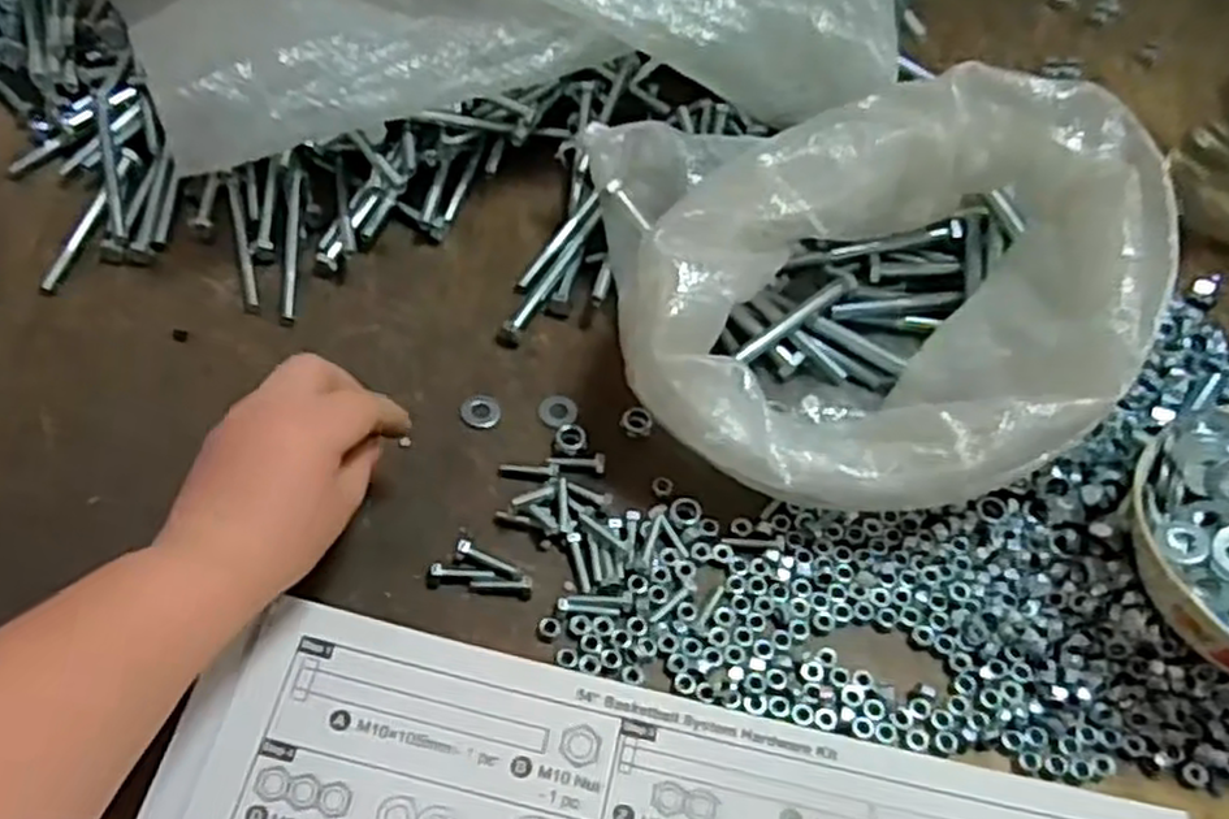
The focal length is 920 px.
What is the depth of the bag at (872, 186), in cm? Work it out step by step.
Endpoints: (613, 280), (1176, 280)
Actual size ~ 26.4 cm
Size in pixels = 1176 - 613 = 563 px
Depth = focal length * actual size / size in pixels = 920 * 26.4 / 563 = 43.1 cm
